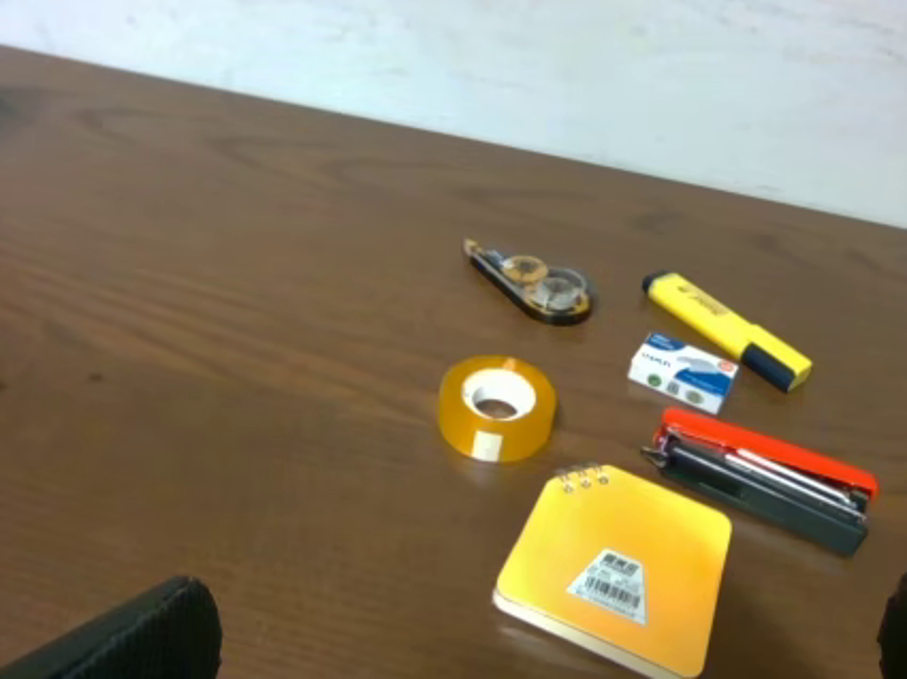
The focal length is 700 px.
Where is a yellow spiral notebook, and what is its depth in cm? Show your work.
Position in the image: (611, 579)
Edge pixels: (527, 523), (714, 608)
Size in the image = sqrt((714 - 527)^2 + (608 - 523)^2) = 205 px
True size: about 7.8 cm
Distance = focal length * true size / size in the image = 700 * 7.8 / 205 = 26.6 cm
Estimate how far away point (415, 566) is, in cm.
27.3
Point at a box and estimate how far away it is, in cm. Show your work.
Position in the image: (681, 370)
Edge pixels: (637, 354), (728, 390)
Size in the image = sqrt((728 - 637)^2 + (390 - 354)^2) = 98 px
True size: about 5.1 cm
Distance = focal length * true size / size in the image = 700 * 5.1 / 98 = 36.4 cm
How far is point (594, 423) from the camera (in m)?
0.350
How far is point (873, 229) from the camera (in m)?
0.574
